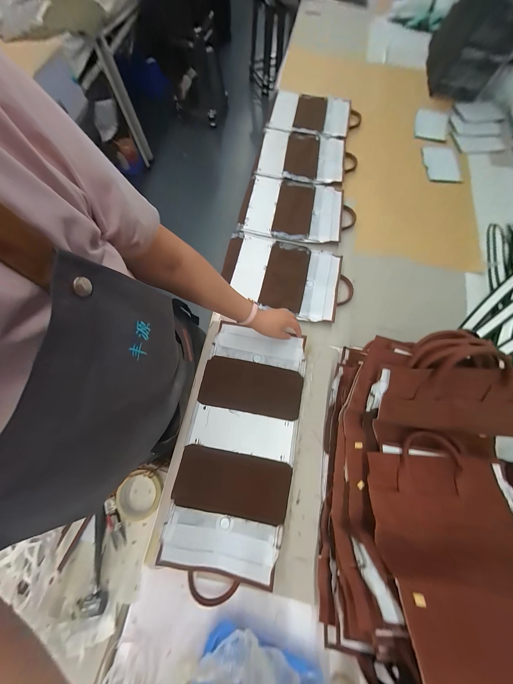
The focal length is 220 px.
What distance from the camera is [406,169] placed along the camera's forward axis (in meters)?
0.87

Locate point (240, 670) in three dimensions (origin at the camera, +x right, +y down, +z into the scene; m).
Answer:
(-0.025, 0.518, 0.345)

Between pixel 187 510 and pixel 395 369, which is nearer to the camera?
pixel 395 369

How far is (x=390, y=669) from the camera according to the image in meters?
0.36

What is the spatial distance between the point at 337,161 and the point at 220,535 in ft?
3.89

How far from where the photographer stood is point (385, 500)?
1.322 feet

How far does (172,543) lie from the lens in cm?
44.1

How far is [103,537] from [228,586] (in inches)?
10.91

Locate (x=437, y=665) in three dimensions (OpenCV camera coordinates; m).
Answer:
(0.218, 0.389, 0.264)

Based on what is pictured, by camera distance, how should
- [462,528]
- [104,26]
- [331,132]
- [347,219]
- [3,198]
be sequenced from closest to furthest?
[3,198], [462,528], [347,219], [331,132], [104,26]

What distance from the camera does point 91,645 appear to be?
413 millimetres

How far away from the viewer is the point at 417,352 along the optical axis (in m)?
0.39

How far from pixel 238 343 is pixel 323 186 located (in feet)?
2.10

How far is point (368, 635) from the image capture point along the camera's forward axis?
1.025ft

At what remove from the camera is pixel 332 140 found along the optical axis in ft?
2.86

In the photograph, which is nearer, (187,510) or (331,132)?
(187,510)

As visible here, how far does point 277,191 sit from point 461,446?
89.0cm

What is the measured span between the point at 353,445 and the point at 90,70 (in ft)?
7.93

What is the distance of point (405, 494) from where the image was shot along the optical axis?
404 millimetres

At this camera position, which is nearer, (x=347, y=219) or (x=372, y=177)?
(x=347, y=219)

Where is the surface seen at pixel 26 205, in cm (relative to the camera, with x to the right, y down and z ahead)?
(-14.5, -8.6, 13.8)

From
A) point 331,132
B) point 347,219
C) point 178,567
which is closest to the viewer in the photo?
point 178,567

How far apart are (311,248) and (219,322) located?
14.57 inches
